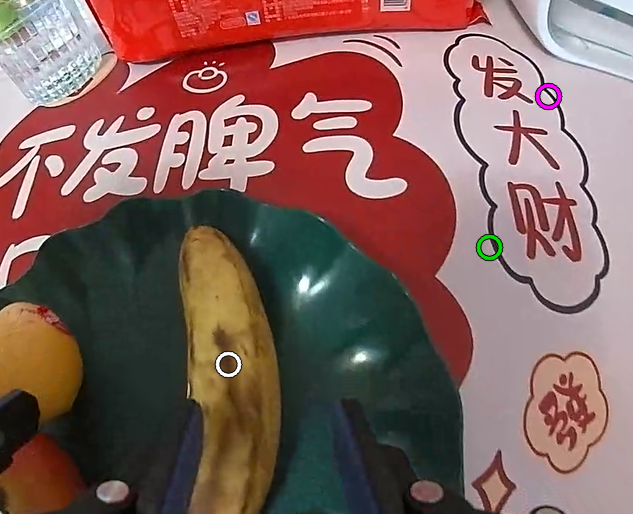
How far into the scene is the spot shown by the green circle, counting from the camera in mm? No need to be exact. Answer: about 202 mm
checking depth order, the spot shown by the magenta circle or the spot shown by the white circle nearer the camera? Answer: the spot shown by the white circle
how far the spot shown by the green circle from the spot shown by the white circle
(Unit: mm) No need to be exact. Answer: about 139 mm
